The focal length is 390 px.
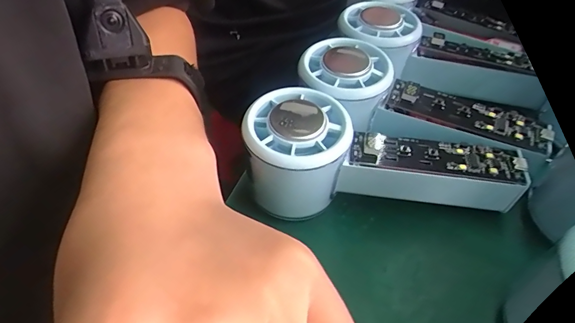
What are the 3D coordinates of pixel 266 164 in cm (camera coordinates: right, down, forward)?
(-1.0, 0.2, 19.6)

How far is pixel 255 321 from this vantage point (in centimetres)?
10.8

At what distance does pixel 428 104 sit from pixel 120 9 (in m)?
0.182

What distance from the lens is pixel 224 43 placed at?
621mm

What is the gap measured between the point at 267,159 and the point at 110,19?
10.7cm

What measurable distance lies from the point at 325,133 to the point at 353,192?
0.154ft

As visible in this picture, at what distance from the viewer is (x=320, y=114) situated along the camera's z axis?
209 mm

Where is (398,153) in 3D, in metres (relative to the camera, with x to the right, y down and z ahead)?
(0.062, -0.004, 0.216)

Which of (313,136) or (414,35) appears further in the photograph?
(414,35)

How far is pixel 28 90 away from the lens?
180 mm

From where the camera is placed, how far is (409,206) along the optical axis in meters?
0.233

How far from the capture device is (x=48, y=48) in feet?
0.601

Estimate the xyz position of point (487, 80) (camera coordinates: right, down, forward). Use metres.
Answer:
(0.149, -0.061, 0.292)

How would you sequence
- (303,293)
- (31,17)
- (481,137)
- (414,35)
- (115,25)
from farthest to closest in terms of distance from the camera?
(414,35) > (481,137) > (115,25) > (31,17) > (303,293)

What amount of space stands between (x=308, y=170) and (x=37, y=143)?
13.1 cm

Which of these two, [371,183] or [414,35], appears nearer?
[371,183]

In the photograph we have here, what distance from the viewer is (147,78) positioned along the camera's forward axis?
0.747ft

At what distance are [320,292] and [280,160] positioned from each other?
3.14 inches

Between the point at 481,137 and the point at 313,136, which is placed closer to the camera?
the point at 313,136

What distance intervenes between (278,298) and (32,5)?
0.167 metres

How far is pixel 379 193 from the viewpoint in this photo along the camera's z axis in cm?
23.0

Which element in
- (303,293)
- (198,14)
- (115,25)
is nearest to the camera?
(303,293)

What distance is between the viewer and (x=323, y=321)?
12.3 centimetres
